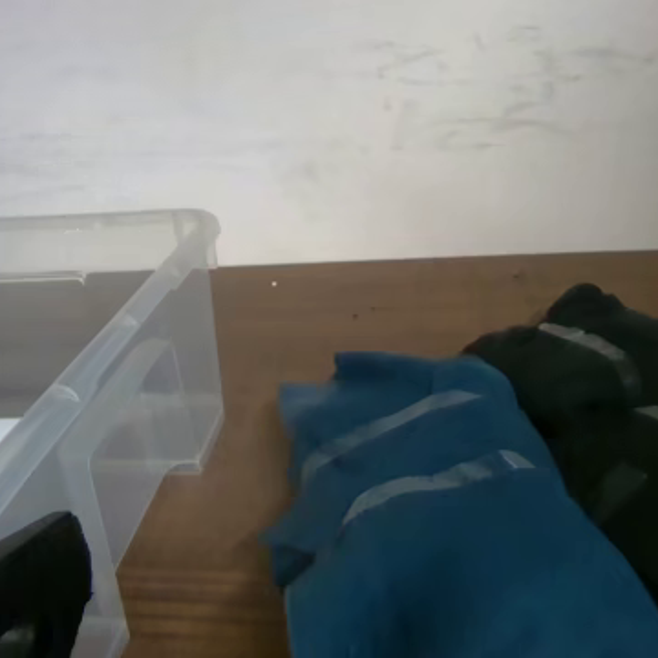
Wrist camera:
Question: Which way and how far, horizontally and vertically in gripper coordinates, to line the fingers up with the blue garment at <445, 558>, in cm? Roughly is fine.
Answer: 3 centimetres to the right, then 8 centimetres down

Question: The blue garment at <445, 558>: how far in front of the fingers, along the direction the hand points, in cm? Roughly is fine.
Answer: 8 centimetres

